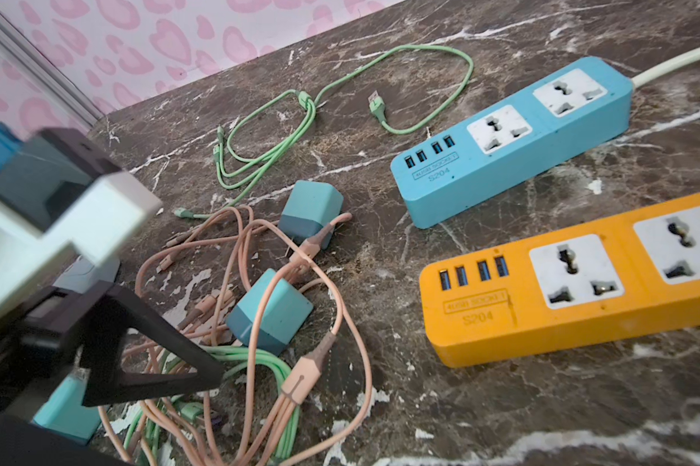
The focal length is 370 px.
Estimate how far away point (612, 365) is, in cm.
18.7
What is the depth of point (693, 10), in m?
0.290
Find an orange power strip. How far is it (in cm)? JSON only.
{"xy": [681, 263], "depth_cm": 17.2}
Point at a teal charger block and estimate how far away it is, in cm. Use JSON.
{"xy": [313, 207], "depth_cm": 29.6}
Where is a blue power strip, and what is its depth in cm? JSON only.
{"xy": [565, 114], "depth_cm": 24.4}
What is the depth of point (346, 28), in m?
0.523
